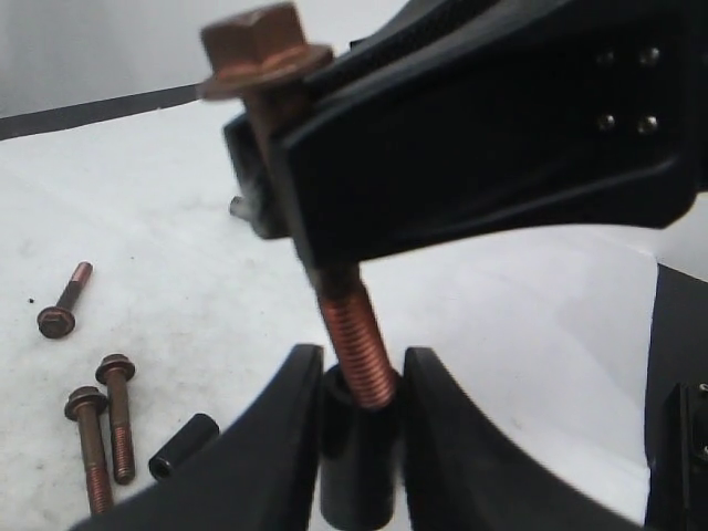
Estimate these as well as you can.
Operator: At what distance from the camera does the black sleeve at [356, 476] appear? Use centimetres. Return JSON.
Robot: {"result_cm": 10.7}
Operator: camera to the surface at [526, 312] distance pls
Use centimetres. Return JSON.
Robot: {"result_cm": 45.4}
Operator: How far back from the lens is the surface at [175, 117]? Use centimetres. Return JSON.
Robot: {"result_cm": 66.1}
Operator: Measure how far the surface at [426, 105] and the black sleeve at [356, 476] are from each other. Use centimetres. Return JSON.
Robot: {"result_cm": 7.4}
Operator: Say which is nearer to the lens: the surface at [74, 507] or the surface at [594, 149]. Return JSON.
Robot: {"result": "surface at [594, 149]"}
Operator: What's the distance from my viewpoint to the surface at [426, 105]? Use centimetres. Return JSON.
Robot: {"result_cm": 7.0}
